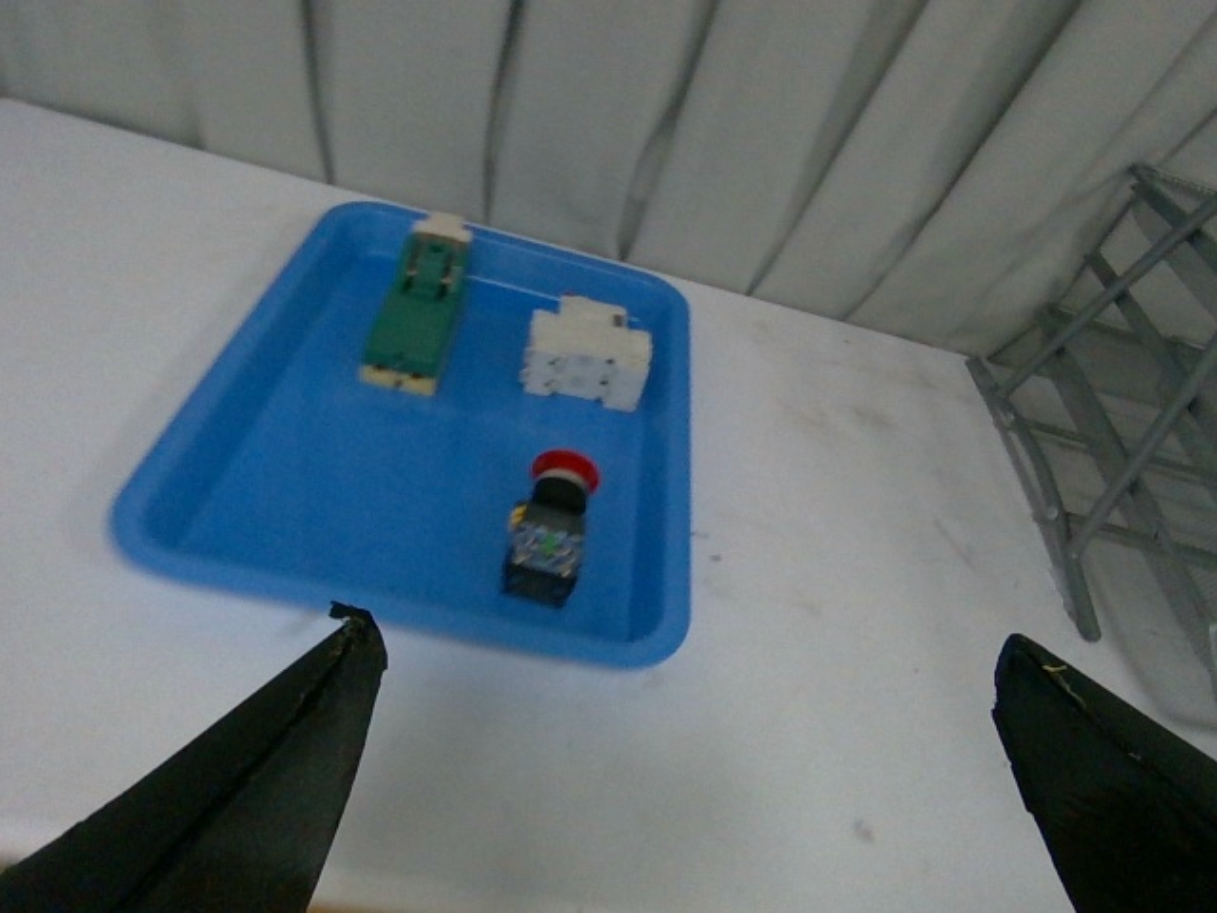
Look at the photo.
In the photo, is the white blocky component @ (584, 352) further right or further left than the blue tray @ (286, 508)? right
With respect to the blue tray @ (286, 508), does the white blocky component @ (584, 352) appear down or up in the frame? up
For grasp planning: is the width of the white blocky component @ (584, 352) more than 0.1 metres? (Y/N) N
